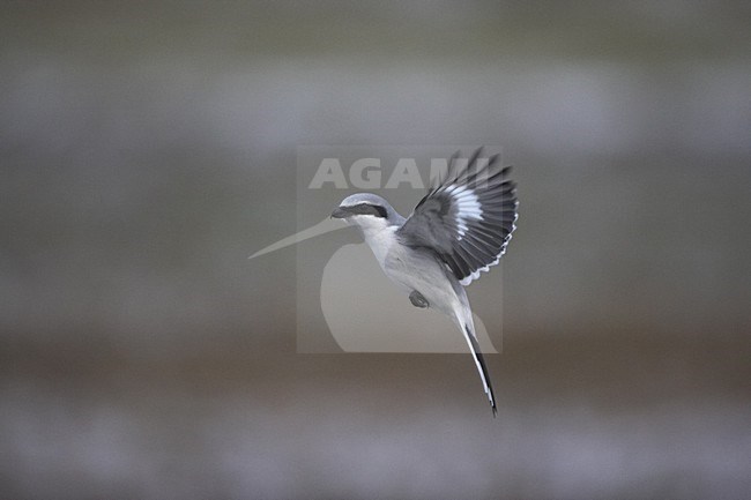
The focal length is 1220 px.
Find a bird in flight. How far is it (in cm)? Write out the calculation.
Position in the image: (443, 240)
Edges: (454, 155), (493, 416)
Size in the image = √((493 - 454)² + (416 - 155)²) = 264 px
True size ≈ 24.0 cm
Distance = focal length × true size / size in the image = 1220 × 24.0 / 264 = 110.9 cm
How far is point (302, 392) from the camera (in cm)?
145.6
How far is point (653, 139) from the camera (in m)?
1.458
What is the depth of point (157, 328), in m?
1.464
